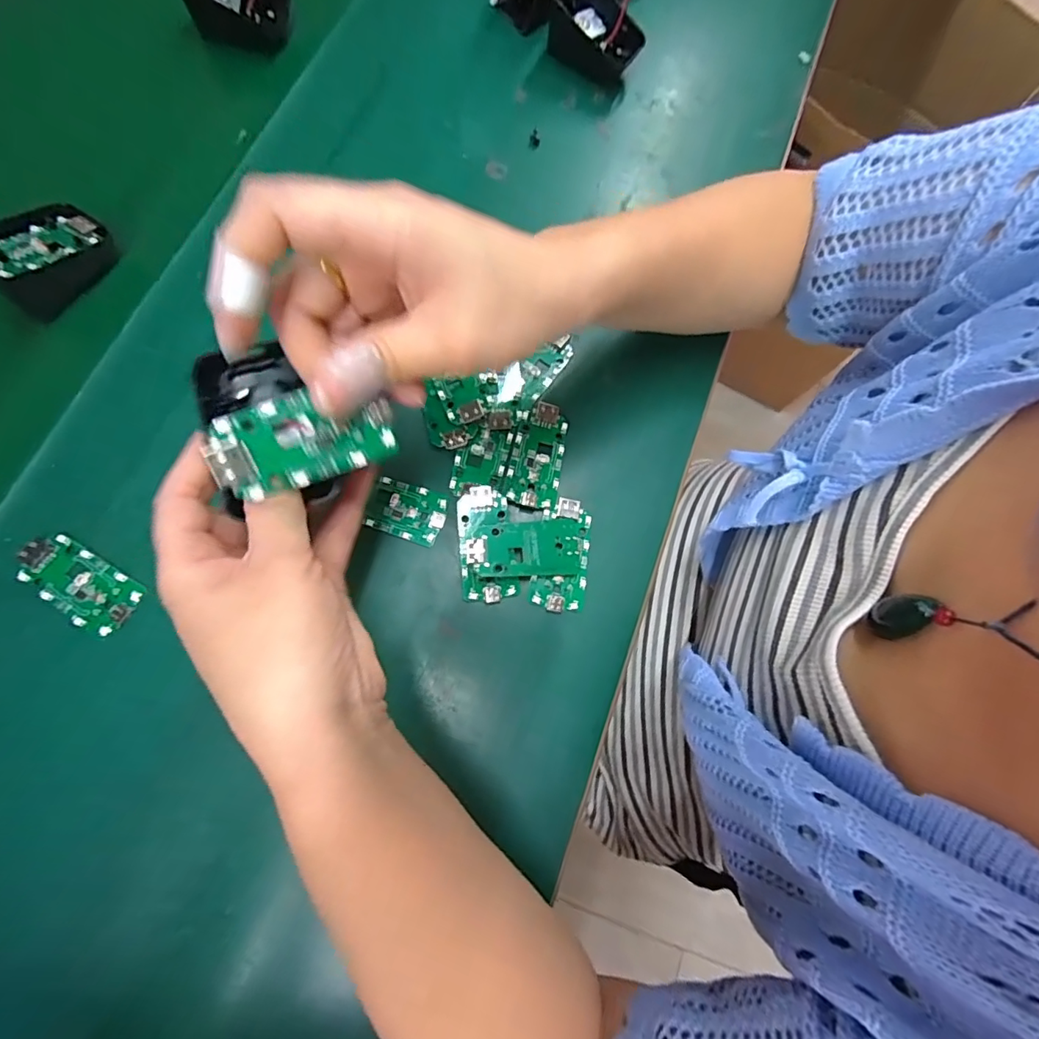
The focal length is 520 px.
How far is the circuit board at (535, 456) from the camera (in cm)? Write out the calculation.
Opposite edges: (545, 402), (529, 511)
True size ≈ 6.5 cm
Size in pixels = sqrt((545 - 529)^2 + (511 - 402)^2) = 110 px
Distance = focal length * true size / size in pixels = 520 * 6.5 / 110 = 30.7 cm
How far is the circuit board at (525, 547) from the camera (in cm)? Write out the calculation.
Opposite edges: (463, 554), (586, 551)
True size ≈ 6.9 cm
Size in pixels = sqrt((586 - 463)^2 + (554 - 551)^2) = 123 px
Distance = focal length * true size / size in pixels = 520 * 6.9 / 123 = 29.2 cm
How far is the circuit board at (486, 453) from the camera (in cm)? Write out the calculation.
Opposite edges: (507, 411), (456, 495)
True size ≈ 5.8 cm
Size in pixels = sqrt((507 - 456)^2 + (495 - 411)^2) = 98 px
Distance = focal length * true size / size in pixels = 520 * 5.8 / 98 = 30.8 cm
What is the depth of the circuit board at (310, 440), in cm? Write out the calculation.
Opposite edges: (209, 469), (390, 407)
True size ≈ 6.9 cm
Size in pixels = sqrt((390 - 209)^2 + (469 - 407)^2) = 191 px
Distance = focal length * true size / size in pixels = 520 * 6.9 / 191 = 18.8 cm
